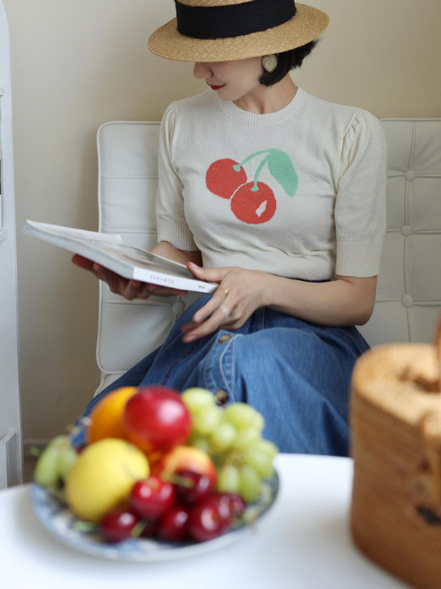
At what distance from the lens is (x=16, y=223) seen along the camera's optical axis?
70.1 inches

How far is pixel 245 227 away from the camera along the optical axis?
1.37 meters

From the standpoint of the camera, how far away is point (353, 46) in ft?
5.30

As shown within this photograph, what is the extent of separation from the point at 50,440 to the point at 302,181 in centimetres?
104

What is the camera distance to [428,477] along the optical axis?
489 millimetres

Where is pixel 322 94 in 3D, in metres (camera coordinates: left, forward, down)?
(-0.25, 1.65, -0.48)

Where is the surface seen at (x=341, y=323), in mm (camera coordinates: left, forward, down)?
(-235, 1337, 57)

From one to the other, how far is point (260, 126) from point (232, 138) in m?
0.06

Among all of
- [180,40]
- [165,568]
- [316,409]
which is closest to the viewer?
[165,568]

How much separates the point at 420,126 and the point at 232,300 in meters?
0.63

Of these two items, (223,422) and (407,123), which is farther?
(407,123)

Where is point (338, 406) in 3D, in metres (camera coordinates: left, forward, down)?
(-0.19, 1.11, 0.18)

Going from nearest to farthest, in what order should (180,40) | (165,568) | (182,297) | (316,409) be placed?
(165,568) → (316,409) → (180,40) → (182,297)

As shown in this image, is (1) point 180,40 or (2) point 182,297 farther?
(2) point 182,297

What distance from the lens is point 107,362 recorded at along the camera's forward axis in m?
1.53

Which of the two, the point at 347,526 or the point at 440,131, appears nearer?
the point at 347,526

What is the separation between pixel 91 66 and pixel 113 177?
0.32 m

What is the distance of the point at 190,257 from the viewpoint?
5.06 ft

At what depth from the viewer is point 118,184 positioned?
1548 millimetres

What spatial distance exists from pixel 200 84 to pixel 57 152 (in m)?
0.40

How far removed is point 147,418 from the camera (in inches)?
22.7

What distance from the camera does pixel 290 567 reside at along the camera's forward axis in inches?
22.7

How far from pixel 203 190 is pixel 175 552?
0.95 metres
